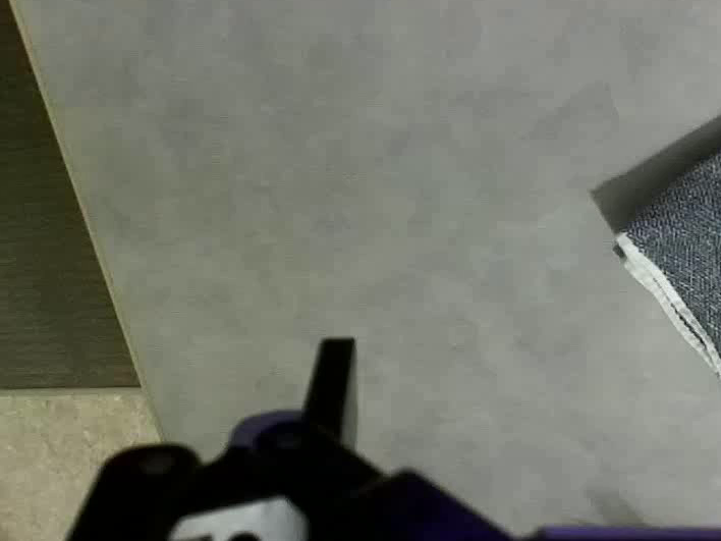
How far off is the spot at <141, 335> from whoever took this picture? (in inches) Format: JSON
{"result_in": 31}
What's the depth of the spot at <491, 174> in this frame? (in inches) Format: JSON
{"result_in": 24}
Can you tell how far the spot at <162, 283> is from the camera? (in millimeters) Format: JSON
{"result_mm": 761}
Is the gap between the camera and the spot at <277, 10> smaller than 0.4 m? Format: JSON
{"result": false}
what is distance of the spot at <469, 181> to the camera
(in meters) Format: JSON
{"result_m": 0.62}
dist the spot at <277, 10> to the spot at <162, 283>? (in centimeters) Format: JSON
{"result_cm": 30}
